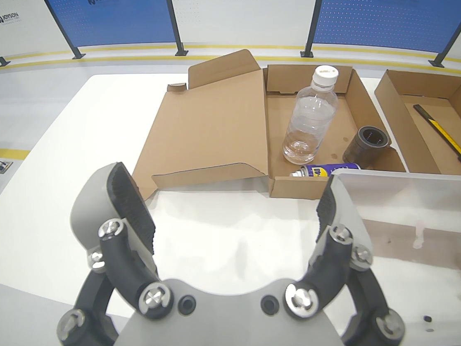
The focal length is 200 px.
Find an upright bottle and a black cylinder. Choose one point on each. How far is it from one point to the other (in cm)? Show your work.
Upright bottle: pixel (312, 120), depth ≈ 29.5 cm
Black cylinder: pixel (366, 144), depth ≈ 32.4 cm
Difference across the image ≈ 11.0 cm
Depth difference = 32.4 − 29.5 = 2.9 cm
Total distance = √(difference across the image² + depth difference²) = √(11.0² + 2.9²) = 11.4 cm
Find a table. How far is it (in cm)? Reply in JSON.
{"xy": [49, 170], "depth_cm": 42.8}
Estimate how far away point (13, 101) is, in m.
2.043
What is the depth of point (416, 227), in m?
0.308
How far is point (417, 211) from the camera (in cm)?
32.3
